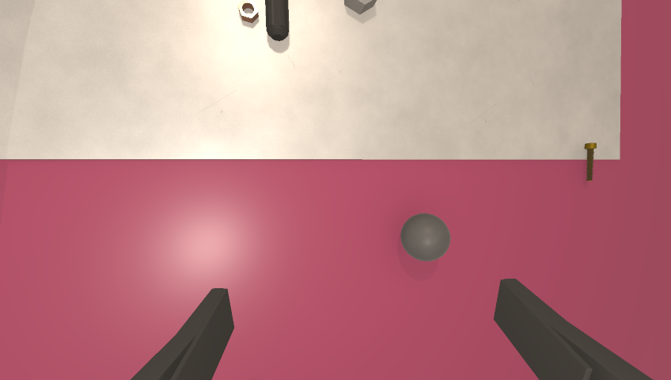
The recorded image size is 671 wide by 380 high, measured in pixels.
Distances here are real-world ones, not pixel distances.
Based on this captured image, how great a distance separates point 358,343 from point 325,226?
4.27 inches

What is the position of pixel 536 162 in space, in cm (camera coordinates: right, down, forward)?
(20.6, -2.8, 27.6)

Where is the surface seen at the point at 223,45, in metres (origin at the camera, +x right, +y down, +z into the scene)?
(-0.085, -0.110, 0.205)

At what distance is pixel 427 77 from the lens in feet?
0.801

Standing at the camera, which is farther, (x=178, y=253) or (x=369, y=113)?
(x=369, y=113)

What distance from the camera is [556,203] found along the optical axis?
11.15 inches

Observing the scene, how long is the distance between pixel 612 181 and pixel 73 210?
50.4 centimetres

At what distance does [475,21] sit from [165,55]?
10.58 inches

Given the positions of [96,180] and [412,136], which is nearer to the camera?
[96,180]

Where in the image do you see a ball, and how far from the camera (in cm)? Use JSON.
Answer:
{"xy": [425, 237], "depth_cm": 20.8}

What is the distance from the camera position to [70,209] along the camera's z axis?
187 millimetres

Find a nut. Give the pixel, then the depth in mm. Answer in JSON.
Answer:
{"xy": [248, 5], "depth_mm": 206}

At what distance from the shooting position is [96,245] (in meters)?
0.192

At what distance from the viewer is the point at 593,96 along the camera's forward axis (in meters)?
0.288

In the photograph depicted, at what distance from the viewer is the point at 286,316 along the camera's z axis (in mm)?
223

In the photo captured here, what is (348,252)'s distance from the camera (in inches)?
9.19

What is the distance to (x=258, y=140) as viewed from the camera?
213 mm

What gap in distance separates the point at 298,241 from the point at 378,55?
0.567 feet

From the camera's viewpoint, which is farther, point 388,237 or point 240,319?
point 388,237

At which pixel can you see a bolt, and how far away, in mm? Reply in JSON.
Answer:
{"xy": [589, 160], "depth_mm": 281}
